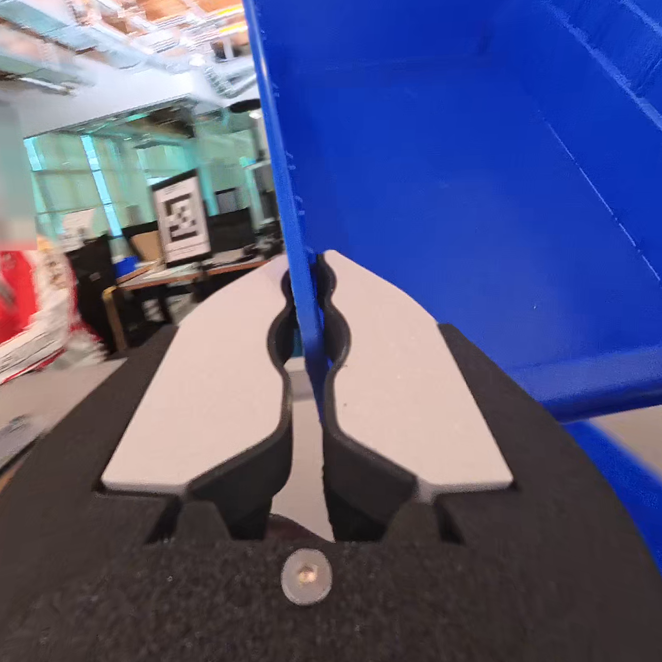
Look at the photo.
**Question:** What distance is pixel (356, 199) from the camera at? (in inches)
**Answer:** 9.8 inches

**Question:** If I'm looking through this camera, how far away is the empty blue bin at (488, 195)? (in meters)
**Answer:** 0.253 meters

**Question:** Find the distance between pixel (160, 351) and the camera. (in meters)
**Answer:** 0.087 meters

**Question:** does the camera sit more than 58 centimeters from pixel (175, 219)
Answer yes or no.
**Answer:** yes

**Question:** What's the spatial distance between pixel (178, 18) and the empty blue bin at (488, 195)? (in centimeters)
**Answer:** 552.1 centimeters

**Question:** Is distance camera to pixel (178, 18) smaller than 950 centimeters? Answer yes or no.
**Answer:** yes

